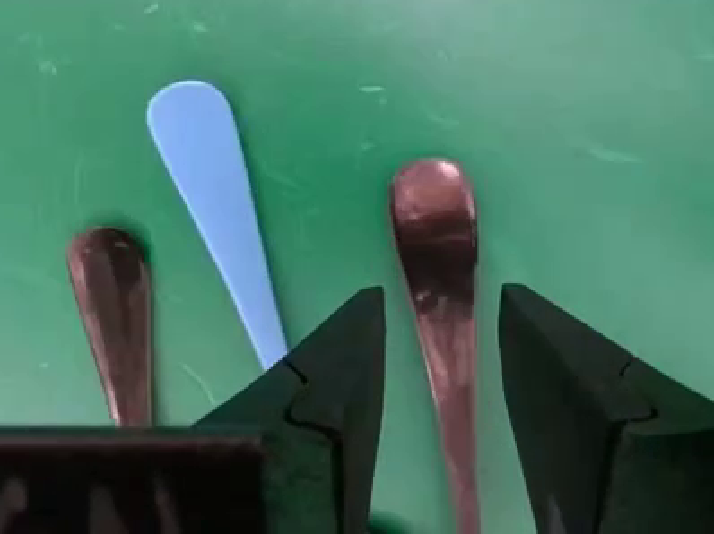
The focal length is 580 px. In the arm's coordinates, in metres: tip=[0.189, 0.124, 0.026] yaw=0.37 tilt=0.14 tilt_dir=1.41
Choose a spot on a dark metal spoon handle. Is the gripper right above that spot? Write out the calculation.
Dark metal spoon handle: at (436, 239)
Where the gripper would land: (409, 252)
Error right in the picture ≈ 0.007 m
Error up in the picture ≈ 0.004 m
Picture right, in the arm's axes = (cos(yaw), sin(yaw)) = (cos(0.37), sin(0.37)) = (0.932, 0.362)
Picture up, in the arm's axes = (-sin(yaw), cos(yaw)) = (-0.362, 0.932)
Move = error right × picture right + error up × picture up = 0.007 × (0.932, 0.362) + 0.004 × (-0.362, 0.932) = (0.005, 0.006) m
Target = tip + move = (0.189, 0.124) + (0.005, 0.006) = (0.194, 0.130) m
Distance to move = √(0.005² + 0.006²) = 0.008 m
Lined up (within 0.02 m)? 0.008 < 0.02, so yes
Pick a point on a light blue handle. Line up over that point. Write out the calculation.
Light blue handle: at (212, 176)
Where the gripper would land: (409, 252)
Error right in the picture ≈ -0.048 m
Error up in the picture ≈ 0.020 m
Picture right, in the arm's axes = (cos(yaw), sin(yaw)) = (cos(0.37), sin(0.37)) = (0.932, 0.362)
Picture up, in the arm's axes = (-sin(yaw), cos(yaw)) = (-0.362, 0.932)
Move = error right × picture right + error up × picture up = -0.048 × (0.932, 0.362) + 0.020 × (-0.362, 0.932) = (-0.052, 0.001) m
Target = tip + move = (0.189, 0.124) + (-0.052, 0.001) = (0.137, 0.125) m
Distance to move = √((-0.052)² + 0.001²) = 0.052 m
Lined up already (within 0.02 m)? 0.052 ≥ 0.02, so no
